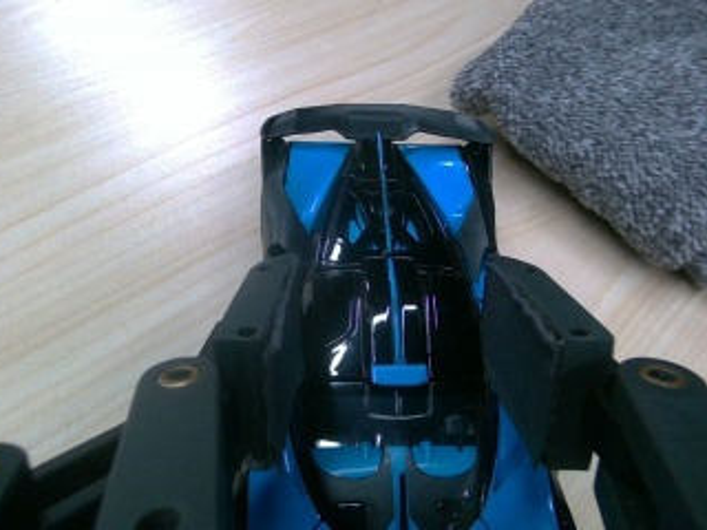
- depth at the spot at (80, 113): 7.3 inches
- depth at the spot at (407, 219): 4.1 inches
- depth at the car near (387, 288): 3.7 inches
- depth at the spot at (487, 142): 5.2 inches
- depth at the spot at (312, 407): 3.4 inches
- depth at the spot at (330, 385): 3.4 inches
